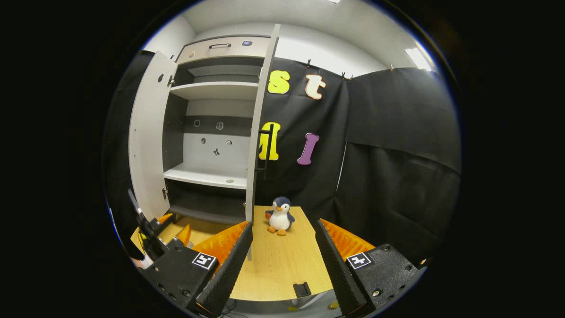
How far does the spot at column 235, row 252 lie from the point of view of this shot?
about 8.3 centimeters
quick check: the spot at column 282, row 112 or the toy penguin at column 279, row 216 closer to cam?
the toy penguin at column 279, row 216
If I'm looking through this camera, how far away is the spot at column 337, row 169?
about 134.5 centimeters
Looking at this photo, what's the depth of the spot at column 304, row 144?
about 123.4 centimeters
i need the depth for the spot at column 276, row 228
about 68.8 centimeters
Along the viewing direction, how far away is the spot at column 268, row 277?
about 35.9 centimeters
